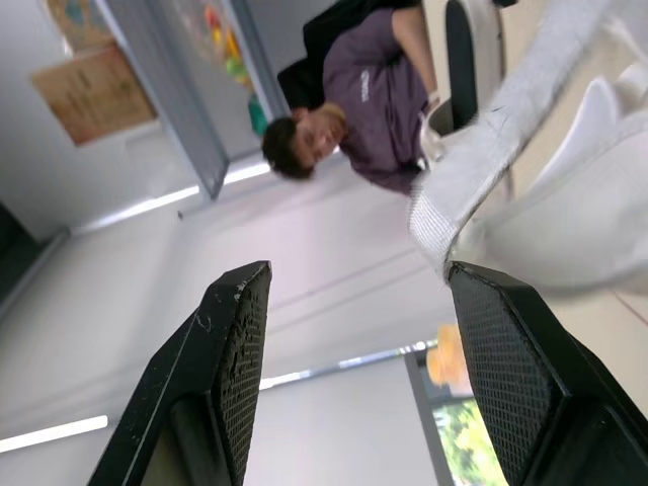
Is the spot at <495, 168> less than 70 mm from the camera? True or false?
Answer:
False.
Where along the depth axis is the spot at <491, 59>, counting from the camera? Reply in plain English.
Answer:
The spot at <491, 59> appears at a camera distance of 334 mm.
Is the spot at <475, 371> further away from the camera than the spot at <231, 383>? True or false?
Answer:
True.
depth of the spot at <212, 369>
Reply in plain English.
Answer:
The spot at <212, 369> lies at roughly 61 mm from the camera.
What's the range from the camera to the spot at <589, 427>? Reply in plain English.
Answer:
From the viewpoint of this photo, the spot at <589, 427> is 58 mm away.
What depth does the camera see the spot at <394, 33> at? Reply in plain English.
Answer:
From the lens, the spot at <394, 33> is about 943 mm away.
